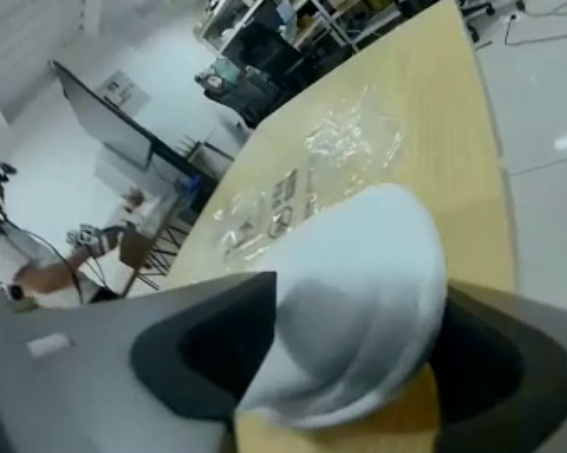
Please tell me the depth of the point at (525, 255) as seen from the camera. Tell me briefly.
The point at (525, 255) sits 569 millimeters from the camera.

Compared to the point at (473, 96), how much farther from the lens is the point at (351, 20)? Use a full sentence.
Behind the point at (473, 96), at a greater camera distance, sits the point at (351, 20), by 2415 millimeters.

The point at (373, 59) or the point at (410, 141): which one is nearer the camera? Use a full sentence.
Between the point at (373, 59) and the point at (410, 141), the one more in the foreground is the point at (410, 141).

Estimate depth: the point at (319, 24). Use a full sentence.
The picture puts the point at (319, 24) at a depth of 2379 millimeters.

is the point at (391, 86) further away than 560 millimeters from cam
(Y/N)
N

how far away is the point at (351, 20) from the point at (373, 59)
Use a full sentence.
A string stretched from the point at (373, 59) to the point at (351, 20) would measure 3364 millimeters.

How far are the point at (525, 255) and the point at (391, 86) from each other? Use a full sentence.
The segment joining the point at (525, 255) and the point at (391, 86) has a length of 736 millimeters.

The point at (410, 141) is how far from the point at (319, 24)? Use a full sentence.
The direct distance between the point at (319, 24) and the point at (410, 141) works out to 3192 millimeters.

